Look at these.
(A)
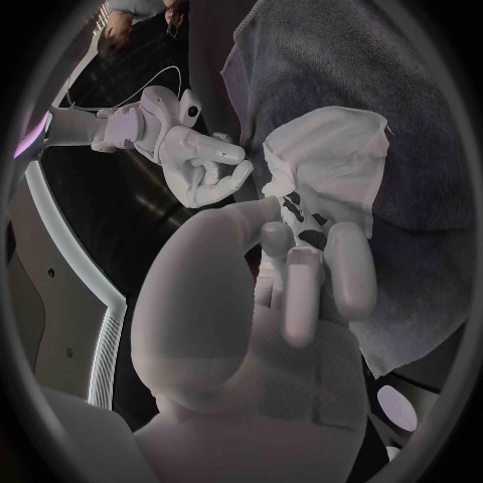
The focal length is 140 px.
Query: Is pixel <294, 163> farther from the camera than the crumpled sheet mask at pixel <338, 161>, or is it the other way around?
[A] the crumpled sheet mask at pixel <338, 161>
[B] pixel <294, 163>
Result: [B] pixel <294, 163>
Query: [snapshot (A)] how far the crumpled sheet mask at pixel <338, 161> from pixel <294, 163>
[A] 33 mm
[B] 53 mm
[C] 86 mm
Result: [B] 53 mm
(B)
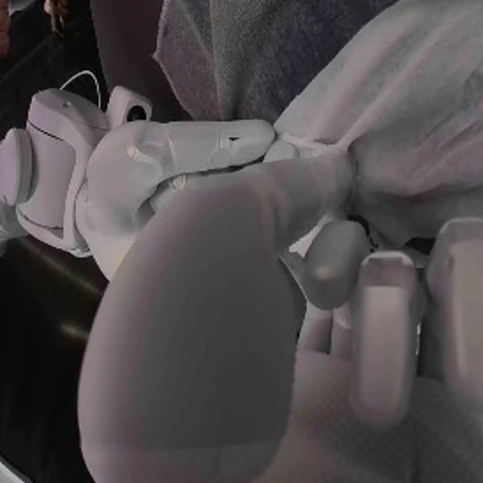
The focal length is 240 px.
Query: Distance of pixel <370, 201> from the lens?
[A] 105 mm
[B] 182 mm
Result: [A] 105 mm
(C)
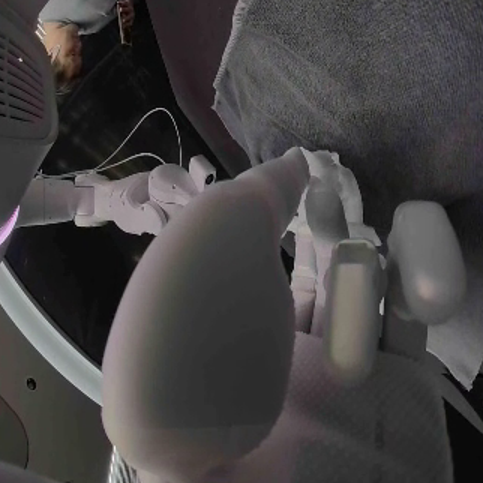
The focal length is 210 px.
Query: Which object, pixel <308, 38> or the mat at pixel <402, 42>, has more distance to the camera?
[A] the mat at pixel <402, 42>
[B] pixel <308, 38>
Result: [B] pixel <308, 38>
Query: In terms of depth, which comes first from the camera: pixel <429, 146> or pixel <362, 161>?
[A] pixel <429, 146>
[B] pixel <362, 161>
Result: [A] pixel <429, 146>
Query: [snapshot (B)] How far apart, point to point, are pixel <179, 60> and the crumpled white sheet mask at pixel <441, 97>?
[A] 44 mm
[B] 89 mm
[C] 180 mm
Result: [C] 180 mm
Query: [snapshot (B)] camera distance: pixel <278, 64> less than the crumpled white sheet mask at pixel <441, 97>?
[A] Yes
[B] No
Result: [B] No
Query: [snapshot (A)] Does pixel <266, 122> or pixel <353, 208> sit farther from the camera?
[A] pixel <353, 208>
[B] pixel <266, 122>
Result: [B] pixel <266, 122>
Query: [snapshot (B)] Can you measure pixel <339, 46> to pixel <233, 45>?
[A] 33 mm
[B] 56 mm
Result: [B] 56 mm
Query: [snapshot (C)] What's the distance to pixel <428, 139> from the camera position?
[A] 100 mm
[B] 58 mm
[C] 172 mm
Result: [B] 58 mm
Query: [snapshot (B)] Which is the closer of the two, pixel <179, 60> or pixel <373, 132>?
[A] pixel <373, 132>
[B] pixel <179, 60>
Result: [A] pixel <373, 132>
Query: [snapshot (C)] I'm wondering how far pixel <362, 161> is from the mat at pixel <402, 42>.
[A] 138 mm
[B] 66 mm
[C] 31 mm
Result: [B] 66 mm
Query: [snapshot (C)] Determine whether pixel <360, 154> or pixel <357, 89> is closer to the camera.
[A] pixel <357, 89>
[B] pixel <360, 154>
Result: [A] pixel <357, 89>
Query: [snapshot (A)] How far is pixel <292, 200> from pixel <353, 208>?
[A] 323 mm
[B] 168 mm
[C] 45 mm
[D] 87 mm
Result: [D] 87 mm
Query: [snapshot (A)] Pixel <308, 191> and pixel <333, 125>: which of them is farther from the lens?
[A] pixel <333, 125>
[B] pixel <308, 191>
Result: [B] pixel <308, 191>
